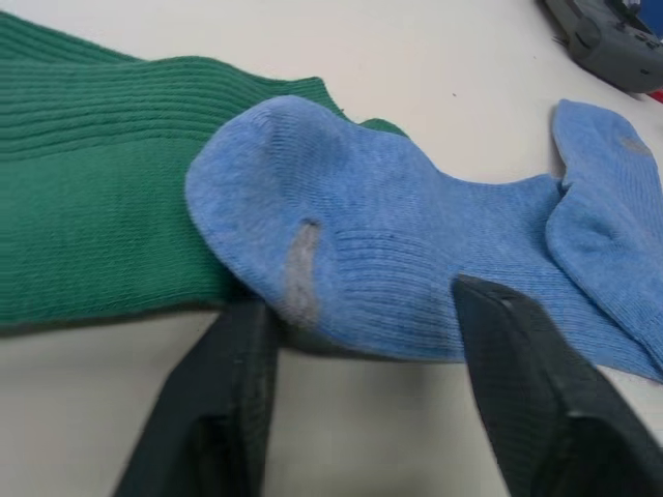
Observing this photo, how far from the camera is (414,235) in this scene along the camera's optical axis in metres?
0.117

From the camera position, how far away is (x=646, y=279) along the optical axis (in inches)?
6.17

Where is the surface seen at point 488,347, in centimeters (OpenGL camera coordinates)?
(3.0, -1.9, -7.7)

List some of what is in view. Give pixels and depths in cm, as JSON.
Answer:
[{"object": "green sock", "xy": [94, 227], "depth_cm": 8.7}]

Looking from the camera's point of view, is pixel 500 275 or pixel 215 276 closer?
pixel 215 276

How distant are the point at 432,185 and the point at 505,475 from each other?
0.293 ft

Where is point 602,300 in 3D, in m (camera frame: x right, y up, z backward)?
(0.099, -0.019, -0.149)

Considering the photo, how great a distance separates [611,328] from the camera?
0.150 metres

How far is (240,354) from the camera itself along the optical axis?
0.218ft

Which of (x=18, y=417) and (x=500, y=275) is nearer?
(x=18, y=417)

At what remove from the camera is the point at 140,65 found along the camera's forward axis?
11.4 centimetres

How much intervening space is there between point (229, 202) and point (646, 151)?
11.80 inches

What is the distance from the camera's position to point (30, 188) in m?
0.088

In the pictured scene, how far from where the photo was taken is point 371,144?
0.127 meters

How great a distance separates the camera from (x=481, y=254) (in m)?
0.146

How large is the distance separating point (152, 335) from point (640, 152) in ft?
1.009

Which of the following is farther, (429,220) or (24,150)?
(429,220)

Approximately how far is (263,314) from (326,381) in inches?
1.36
